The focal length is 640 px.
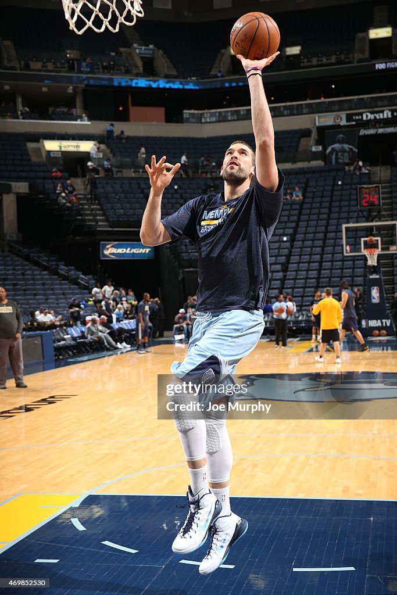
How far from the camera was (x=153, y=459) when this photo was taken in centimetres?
703

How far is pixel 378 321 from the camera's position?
20875 mm

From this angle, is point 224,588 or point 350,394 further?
point 350,394

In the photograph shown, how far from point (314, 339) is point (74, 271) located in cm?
1036

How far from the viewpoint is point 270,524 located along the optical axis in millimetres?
5023

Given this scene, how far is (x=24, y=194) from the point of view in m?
29.4

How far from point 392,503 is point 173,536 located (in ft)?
6.17

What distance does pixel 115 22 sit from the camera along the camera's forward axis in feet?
115

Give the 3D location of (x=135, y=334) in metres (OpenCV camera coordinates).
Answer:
(-2.12, 1.23, 21.42)

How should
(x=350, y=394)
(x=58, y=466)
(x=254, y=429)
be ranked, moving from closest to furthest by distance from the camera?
(x=58, y=466) → (x=254, y=429) → (x=350, y=394)

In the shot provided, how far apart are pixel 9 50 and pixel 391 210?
22.4 meters

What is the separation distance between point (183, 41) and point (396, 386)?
32.9 meters

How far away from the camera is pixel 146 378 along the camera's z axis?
13.5m

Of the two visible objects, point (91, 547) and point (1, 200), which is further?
point (1, 200)

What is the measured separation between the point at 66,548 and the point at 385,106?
31.7m

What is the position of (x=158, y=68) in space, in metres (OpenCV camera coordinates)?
(-2.30, -13.35, 37.34)

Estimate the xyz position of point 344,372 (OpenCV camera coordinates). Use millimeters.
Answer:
(2948, 1515, 12906)

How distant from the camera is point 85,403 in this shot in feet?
35.4

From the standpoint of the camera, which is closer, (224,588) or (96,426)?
(224,588)

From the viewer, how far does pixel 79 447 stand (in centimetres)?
770

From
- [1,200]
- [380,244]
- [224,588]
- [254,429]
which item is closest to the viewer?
[224,588]

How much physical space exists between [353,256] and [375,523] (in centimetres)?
2082

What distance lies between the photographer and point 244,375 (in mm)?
13102
